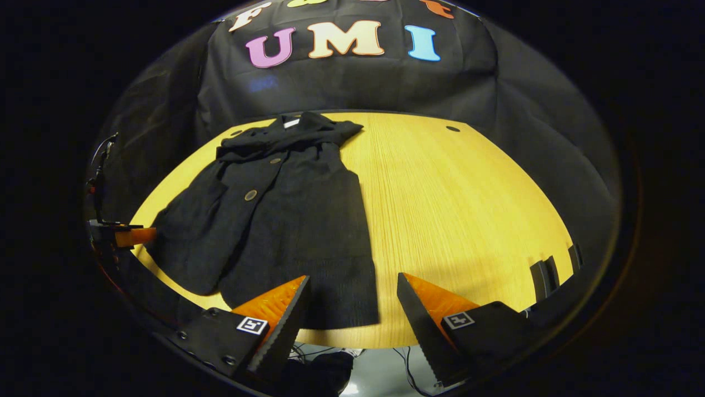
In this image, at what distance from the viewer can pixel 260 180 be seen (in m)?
0.289

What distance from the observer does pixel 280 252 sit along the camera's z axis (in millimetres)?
185

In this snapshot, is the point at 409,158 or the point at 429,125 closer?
the point at 409,158

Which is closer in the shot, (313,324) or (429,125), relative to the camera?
(313,324)

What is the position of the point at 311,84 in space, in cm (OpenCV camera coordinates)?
(-19.7, -66.4, 74.4)

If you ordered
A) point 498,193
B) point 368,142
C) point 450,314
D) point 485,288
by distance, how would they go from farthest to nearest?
point 368,142 → point 498,193 → point 485,288 → point 450,314

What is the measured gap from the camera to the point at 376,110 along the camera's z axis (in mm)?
841

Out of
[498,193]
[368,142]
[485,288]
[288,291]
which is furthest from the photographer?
[368,142]

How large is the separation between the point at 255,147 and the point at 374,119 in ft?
1.357

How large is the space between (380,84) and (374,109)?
16.1 cm

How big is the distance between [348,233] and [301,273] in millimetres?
73

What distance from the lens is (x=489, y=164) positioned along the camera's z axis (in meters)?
0.358

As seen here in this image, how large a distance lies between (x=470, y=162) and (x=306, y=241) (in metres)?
0.393

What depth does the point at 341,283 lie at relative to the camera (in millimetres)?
158

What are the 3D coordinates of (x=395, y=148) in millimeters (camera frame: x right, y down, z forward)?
(95, -129, 390)

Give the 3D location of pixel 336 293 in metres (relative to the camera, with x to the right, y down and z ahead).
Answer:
(-0.014, 0.100, 0.150)

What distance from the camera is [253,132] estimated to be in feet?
1.684

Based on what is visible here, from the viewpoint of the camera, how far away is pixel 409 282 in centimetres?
12.3

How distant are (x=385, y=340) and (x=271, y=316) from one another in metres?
0.106

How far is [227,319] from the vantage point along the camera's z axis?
55mm

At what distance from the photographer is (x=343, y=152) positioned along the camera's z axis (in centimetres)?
37.4

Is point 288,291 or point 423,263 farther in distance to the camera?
point 423,263

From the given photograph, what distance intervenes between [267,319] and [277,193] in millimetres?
220
